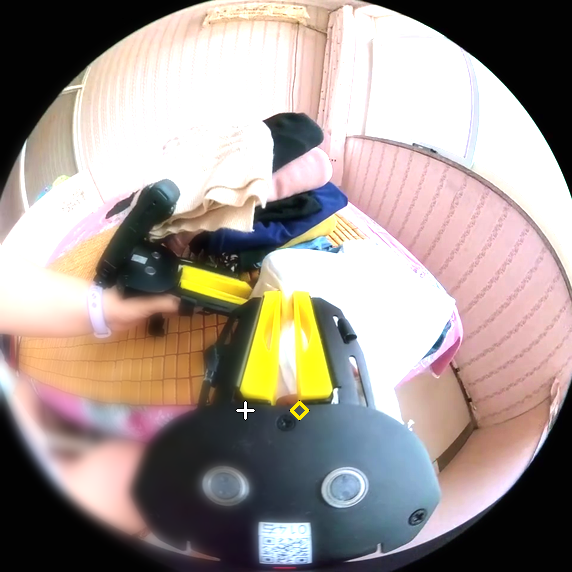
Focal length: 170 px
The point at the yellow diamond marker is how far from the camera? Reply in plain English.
I'd say 4.7 cm.
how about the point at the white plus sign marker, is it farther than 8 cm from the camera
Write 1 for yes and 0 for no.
0
